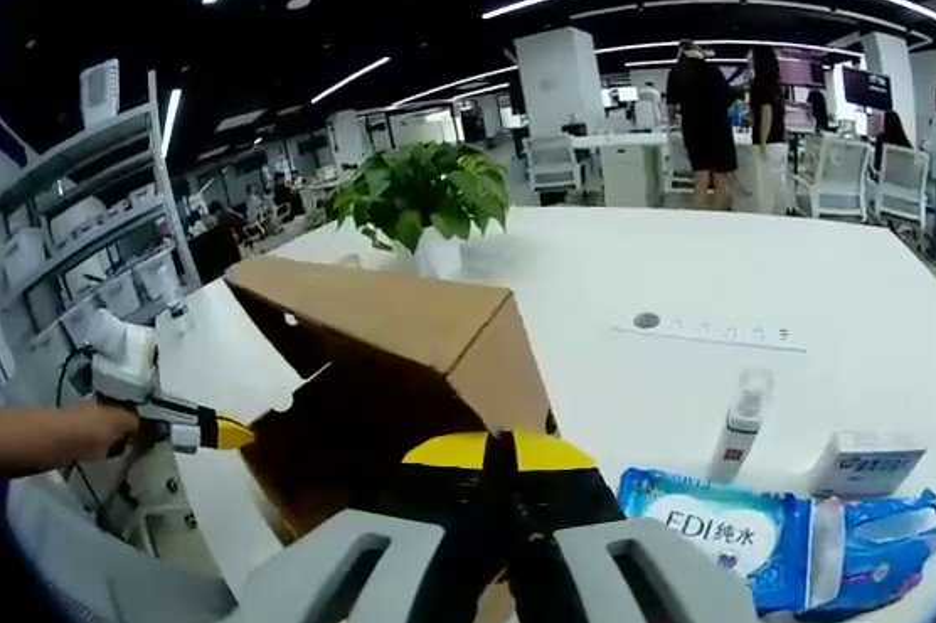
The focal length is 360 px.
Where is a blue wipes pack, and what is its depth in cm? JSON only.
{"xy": [709, 519], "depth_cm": 17.7}
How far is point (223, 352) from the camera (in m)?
0.600
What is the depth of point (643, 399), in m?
0.355
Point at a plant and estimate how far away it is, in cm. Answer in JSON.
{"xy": [446, 187], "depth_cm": 66.6}
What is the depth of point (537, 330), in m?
0.526
